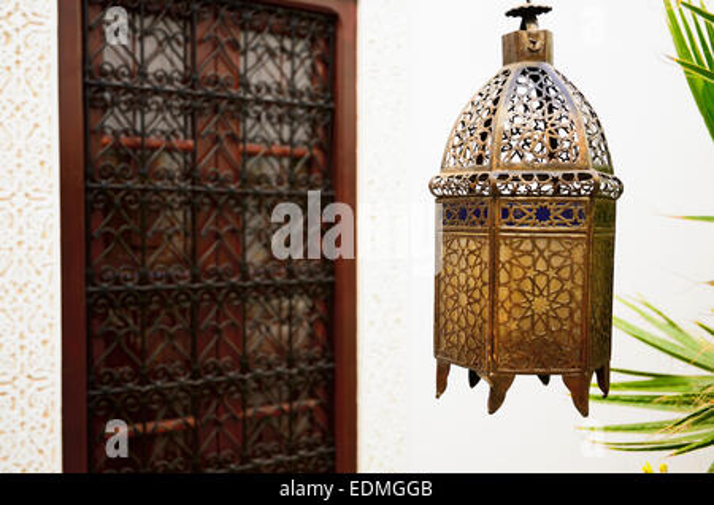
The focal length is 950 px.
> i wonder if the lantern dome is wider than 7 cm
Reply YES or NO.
YES
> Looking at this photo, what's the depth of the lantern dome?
approximately 97.9 cm
